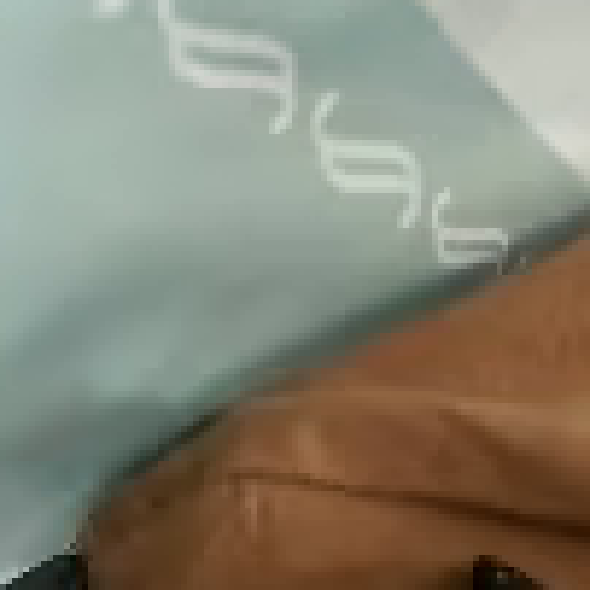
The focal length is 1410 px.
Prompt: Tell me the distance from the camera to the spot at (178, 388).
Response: 7.3in.

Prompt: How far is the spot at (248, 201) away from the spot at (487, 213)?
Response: 2.1in.

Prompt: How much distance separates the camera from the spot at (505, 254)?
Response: 8.9in.

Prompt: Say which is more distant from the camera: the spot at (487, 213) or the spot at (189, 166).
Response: The spot at (487, 213).

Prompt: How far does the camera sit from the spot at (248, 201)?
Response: 6.9in.

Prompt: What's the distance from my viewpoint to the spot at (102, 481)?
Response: 7.2in.

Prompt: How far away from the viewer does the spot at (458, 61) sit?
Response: 7.5in.

